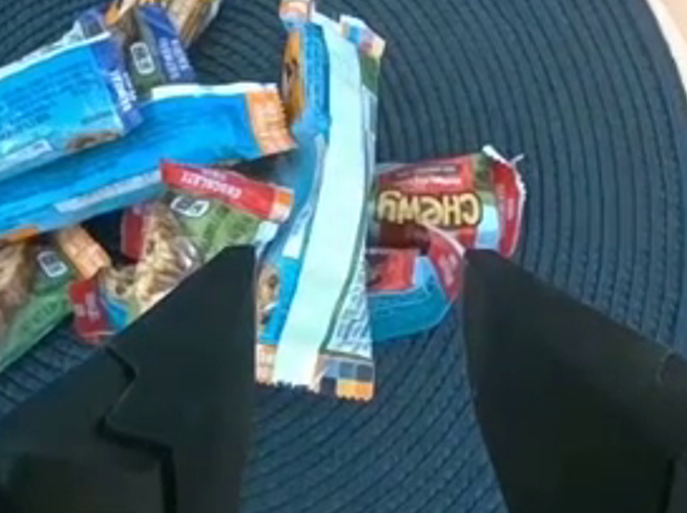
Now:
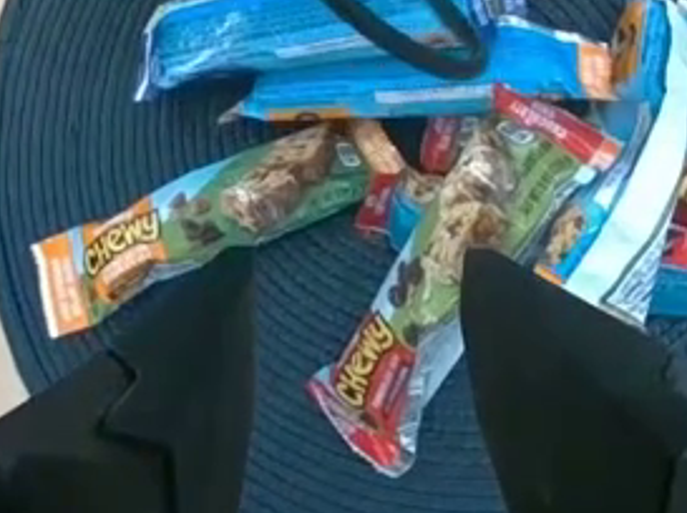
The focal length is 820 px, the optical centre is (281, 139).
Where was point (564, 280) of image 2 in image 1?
[275, 344]
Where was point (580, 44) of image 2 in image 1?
[248, 92]
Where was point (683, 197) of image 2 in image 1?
[384, 217]
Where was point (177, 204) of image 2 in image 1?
out of view
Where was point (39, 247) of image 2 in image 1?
out of view
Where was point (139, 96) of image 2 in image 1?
out of view
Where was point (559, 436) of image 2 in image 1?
on the gripper
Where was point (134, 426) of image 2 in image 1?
on the gripper
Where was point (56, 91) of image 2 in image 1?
out of view
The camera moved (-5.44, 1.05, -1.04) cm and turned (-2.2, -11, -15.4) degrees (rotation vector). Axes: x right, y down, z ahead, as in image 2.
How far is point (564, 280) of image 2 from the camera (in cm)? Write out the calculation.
Same point in image 1: (275, 344)
Lens distortion: small
With the camera's turn undone = (275, 344) rotated by (2.2, 11, 15.4) degrees = (381, 325)
Disparity in x = 381 − 564 = -183 px
Pixels from centre = 381 − 281 = 100 px
Depth = (focal length × move right − pixels from centre × move ahead) ÷ disparity = (820 × (-5.44) − 100 × (-1.04)) ÷ (-183) = (-4460.8 − (-104)) ÷ (-183) = -4356.8 ÷ (-183) = 23.8 cm
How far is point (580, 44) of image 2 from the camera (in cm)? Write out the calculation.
Same point in image 1: (248, 92)
Lens distortion: small
With the camera's turn undone = (248, 92) rotated by (2.2, 11, 15.4) degrees = (423, 74)
Disparity in x = 423 − 580 = -157 px
Pixels from centre = 423 − 281 = 142 px
Depth = (focal length × move right − pixels from centre × move ahead) ÷ disparity = (820 × (-5.44) − 142 × (-1.04)) ÷ (-157) = (-4460.8 − (-147.68)) ÷ (-157) = -4313.12 ÷ (-157) = 27.5 cm
